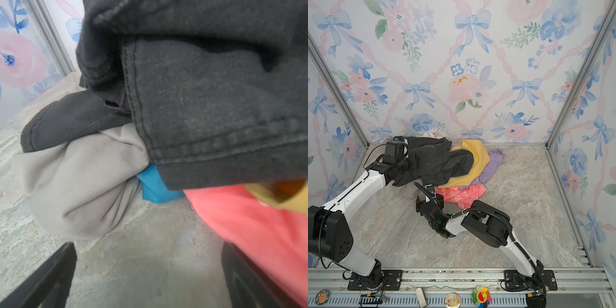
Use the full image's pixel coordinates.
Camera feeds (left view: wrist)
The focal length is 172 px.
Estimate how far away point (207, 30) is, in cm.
7.1
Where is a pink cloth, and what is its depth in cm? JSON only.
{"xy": [275, 240], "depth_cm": 9.3}
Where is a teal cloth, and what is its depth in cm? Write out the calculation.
Position in the image: (155, 187)
Endpoints: (139, 173), (169, 201)
Span in pixels = √((169 − 139)² + (201 − 173)²) = 41 px
True span ≈ 3.5 cm
Depth = focal length × true span ÷ span in pixels = 172 × 3.5 ÷ 41 = 14.7 cm
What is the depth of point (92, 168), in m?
0.15
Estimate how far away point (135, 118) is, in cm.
9.2
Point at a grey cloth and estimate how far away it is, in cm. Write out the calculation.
Position in the image: (80, 181)
Endpoints: (74, 140), (100, 237)
Span in pixels = √((100 − 74)² + (237 − 140)²) = 100 px
True span ≈ 8.5 cm
Depth = focal length × true span ÷ span in pixels = 172 × 8.5 ÷ 100 = 14.6 cm
